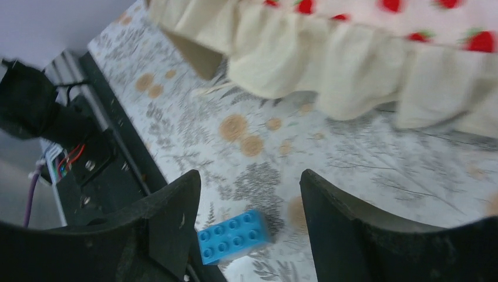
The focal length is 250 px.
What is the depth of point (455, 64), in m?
0.166
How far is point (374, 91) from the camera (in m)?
0.213
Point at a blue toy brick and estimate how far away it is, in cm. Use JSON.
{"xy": [232, 238], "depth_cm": 23.5}
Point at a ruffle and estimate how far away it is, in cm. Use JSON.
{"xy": [293, 52], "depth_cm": 22.3}
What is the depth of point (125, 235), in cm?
6.2
